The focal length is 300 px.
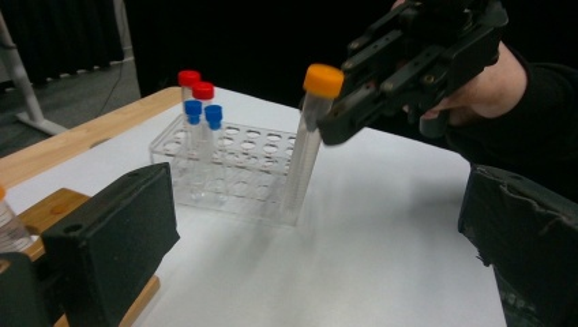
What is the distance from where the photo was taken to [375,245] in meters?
0.310

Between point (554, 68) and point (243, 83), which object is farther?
point (243, 83)

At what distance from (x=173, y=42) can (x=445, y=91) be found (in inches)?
56.60

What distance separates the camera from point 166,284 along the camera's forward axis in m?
0.248

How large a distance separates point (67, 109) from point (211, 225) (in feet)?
6.094

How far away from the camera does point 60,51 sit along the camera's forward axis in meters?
1.913

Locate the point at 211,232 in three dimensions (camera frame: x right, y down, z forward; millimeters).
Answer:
(-77, 70, 300)

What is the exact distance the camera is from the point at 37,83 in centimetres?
184.7

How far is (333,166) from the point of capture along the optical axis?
1.389 feet

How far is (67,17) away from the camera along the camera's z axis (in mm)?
1871

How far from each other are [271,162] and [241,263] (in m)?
0.100

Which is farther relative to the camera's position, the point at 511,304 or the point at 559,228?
the point at 511,304

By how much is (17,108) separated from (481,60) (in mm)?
2171

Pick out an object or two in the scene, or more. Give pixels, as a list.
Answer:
- clear plastic rack (235, 169)

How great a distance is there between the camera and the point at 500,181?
0.241 feet

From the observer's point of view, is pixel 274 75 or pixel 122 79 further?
pixel 122 79

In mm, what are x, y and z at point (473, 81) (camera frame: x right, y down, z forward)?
(124, -55, 196)

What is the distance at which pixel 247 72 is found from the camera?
3.992ft
